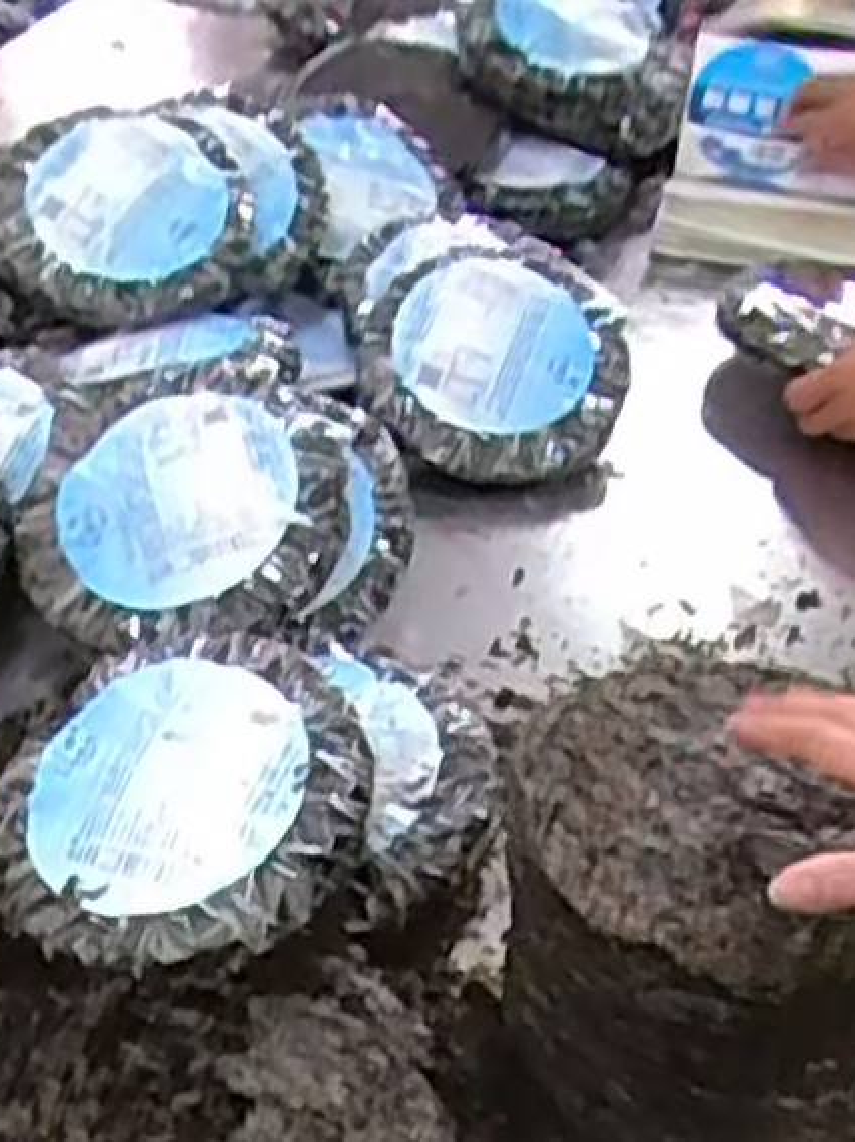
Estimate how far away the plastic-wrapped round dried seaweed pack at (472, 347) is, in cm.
114.6
